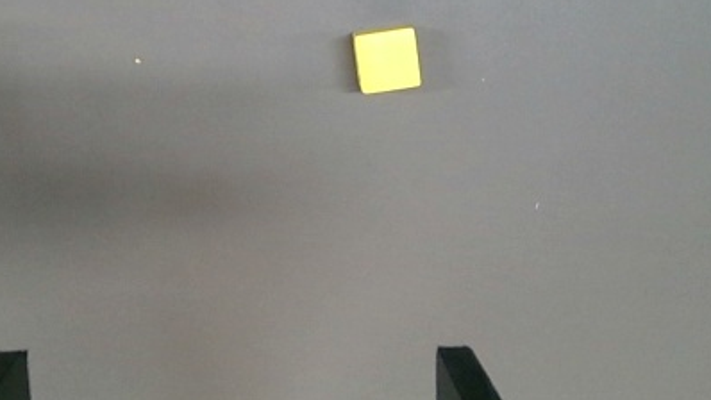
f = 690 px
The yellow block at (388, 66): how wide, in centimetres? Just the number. 5.0
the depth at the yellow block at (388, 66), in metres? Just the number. 0.572
